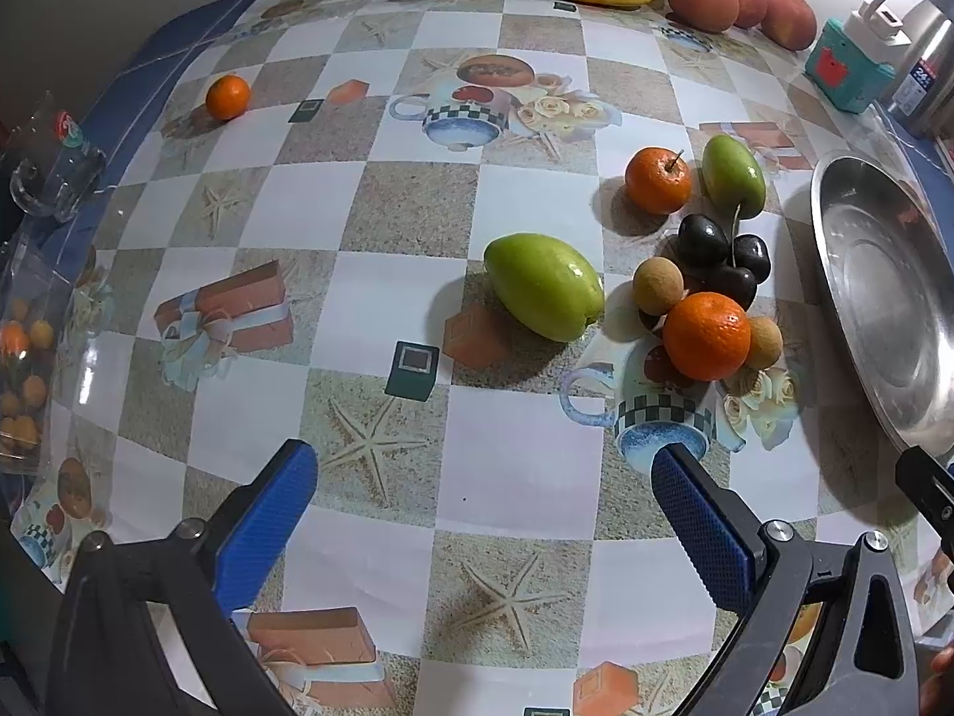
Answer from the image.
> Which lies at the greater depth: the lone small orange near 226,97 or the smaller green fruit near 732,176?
The lone small orange
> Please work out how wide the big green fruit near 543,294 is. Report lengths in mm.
51 mm
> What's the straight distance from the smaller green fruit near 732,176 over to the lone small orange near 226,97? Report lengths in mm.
337 mm
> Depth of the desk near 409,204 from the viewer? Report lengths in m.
0.204 m
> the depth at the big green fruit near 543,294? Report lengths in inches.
6.0 in
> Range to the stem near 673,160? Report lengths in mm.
175 mm
